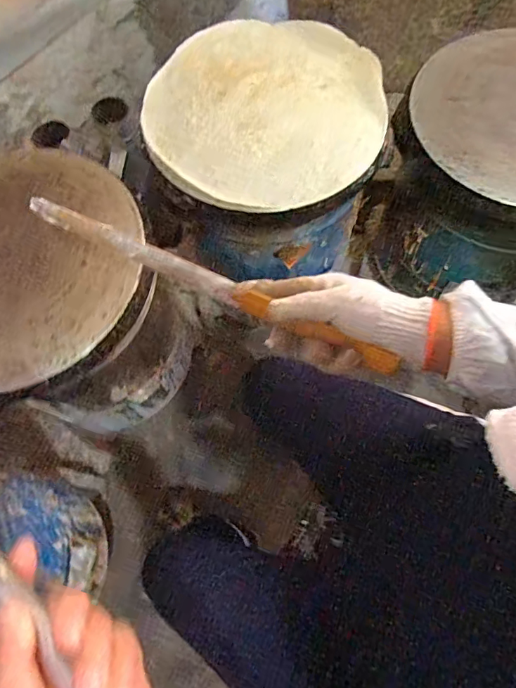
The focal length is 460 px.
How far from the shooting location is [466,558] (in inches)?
28.35

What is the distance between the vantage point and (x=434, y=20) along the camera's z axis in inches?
44.58

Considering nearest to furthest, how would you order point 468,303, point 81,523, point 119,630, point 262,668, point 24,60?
point 119,630, point 468,303, point 262,668, point 81,523, point 24,60

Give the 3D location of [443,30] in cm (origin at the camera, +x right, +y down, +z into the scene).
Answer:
(46.4, -78.2, 114.6)

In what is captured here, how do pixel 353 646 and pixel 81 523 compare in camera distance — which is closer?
pixel 353 646

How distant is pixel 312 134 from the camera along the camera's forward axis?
72.1 centimetres

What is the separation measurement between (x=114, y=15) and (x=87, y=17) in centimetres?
7.2

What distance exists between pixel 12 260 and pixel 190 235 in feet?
1.009

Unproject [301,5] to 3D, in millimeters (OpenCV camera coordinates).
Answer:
(130, -1013, 1377)

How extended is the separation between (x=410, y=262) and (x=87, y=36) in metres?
0.978

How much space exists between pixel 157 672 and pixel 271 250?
100.2 centimetres

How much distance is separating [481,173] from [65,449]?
3.740ft

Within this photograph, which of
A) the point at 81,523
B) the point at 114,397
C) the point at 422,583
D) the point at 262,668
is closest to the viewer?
the point at 262,668

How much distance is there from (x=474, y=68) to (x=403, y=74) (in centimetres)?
61.5

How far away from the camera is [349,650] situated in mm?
627

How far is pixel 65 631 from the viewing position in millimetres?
222

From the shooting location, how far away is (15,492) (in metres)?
0.726

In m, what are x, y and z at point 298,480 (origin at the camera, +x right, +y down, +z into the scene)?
(0.106, 0.357, 1.198)

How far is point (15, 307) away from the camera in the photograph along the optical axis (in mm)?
623

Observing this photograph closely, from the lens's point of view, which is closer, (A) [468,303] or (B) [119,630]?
(B) [119,630]

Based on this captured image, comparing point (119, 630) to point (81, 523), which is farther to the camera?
point (81, 523)

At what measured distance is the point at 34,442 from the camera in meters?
1.186

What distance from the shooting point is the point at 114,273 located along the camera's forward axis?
24.94 inches
